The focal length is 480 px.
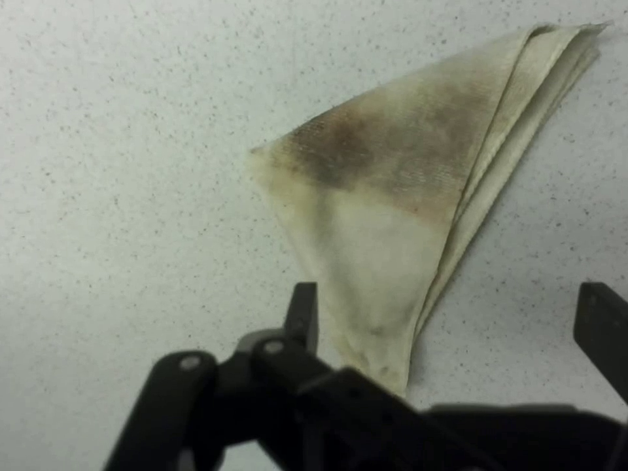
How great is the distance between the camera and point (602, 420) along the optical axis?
3.45 inches

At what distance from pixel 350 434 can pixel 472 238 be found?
236mm

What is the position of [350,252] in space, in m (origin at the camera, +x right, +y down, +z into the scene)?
(0.023, 0.010, 0.300)

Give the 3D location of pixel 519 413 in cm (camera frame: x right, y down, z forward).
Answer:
(4.1, 3.5, 9.2)

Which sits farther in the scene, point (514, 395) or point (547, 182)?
point (514, 395)

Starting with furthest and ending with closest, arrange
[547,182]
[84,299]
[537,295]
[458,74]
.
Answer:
[84,299] > [537,295] > [547,182] > [458,74]

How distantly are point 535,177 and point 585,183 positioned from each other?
2.9cm

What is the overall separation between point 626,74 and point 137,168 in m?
0.298

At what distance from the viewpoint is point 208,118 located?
0.304 m

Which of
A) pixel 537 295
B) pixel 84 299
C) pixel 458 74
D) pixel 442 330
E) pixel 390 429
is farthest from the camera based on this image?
pixel 84 299

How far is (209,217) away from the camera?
0.330 meters

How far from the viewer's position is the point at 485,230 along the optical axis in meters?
0.293

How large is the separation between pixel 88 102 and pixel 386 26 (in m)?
0.194

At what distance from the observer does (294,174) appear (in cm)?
28.6

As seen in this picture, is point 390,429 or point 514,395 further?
point 514,395

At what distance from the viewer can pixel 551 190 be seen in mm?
276

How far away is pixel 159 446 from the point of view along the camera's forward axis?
0.087 meters

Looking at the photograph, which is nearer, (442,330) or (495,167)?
(495,167)

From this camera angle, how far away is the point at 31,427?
17.56 inches

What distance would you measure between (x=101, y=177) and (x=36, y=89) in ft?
0.217

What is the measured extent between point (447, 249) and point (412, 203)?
40 mm

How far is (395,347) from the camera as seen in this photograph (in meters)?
0.325

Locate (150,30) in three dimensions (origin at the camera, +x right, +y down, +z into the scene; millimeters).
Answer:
(-96, -122, 293)
